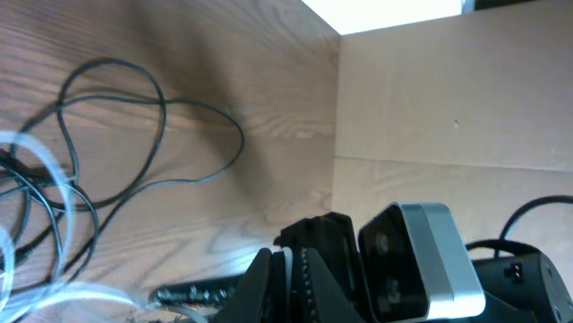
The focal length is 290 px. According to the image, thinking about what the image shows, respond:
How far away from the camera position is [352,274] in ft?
0.503

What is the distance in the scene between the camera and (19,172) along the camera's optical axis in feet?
0.946

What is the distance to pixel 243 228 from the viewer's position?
61.2 centimetres

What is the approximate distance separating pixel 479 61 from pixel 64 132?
90.9cm

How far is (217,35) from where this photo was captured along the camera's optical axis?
0.507 metres

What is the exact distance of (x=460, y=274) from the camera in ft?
0.336

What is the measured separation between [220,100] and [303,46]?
35.3 centimetres

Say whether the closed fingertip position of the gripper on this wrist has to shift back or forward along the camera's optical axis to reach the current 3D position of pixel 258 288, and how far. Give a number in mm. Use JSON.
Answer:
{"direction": "back", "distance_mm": 27}

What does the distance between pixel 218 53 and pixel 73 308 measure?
426 mm

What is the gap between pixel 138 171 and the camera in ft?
1.320

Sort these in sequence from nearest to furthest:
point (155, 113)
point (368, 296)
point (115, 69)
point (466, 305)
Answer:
point (466, 305)
point (368, 296)
point (115, 69)
point (155, 113)

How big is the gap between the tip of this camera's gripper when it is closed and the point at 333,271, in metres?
0.062

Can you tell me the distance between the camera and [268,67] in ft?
2.115

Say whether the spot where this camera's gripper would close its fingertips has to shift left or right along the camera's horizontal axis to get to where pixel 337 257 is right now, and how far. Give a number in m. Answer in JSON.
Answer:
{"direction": "right", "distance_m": 0.027}

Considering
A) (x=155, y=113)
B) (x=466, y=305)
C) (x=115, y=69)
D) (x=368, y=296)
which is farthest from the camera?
(x=155, y=113)

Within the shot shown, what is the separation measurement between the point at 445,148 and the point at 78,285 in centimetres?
86.2

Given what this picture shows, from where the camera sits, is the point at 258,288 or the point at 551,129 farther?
the point at 551,129

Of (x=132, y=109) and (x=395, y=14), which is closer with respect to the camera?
(x=132, y=109)

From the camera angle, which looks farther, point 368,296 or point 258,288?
point 368,296

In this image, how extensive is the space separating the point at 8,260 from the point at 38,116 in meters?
0.149

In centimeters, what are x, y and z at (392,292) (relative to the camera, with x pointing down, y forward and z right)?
(5.4, 12.0, 4.3)

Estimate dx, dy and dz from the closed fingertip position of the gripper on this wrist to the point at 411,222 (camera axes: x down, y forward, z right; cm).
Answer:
(-1.0, 1.8, 4.9)

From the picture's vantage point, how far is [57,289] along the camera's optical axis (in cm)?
32.9

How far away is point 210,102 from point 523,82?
0.758 meters

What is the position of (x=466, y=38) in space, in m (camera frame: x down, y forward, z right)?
(-0.335, 0.782, 0.481)

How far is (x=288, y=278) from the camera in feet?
0.283

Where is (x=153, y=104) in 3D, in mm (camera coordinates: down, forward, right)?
(-82, 414, -193)
